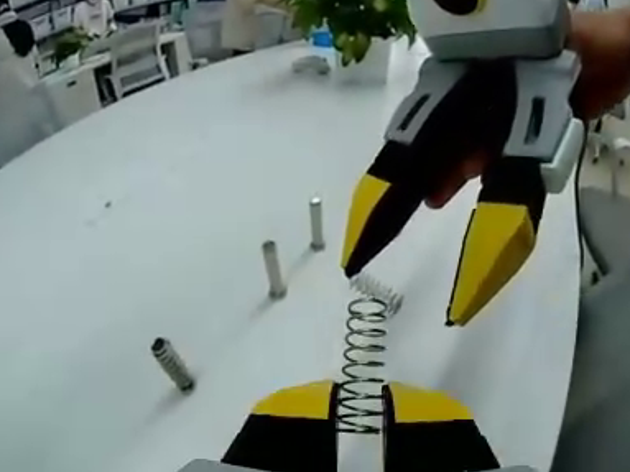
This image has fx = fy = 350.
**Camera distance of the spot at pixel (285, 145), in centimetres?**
55.1 cm

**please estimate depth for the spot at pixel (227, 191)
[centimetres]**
45.6 cm

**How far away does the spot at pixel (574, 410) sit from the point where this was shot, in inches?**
7.8 in

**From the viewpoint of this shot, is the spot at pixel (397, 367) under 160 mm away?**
no

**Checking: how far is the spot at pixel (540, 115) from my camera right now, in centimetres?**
12.0 cm

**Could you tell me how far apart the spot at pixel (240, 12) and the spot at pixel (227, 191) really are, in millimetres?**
1327 mm

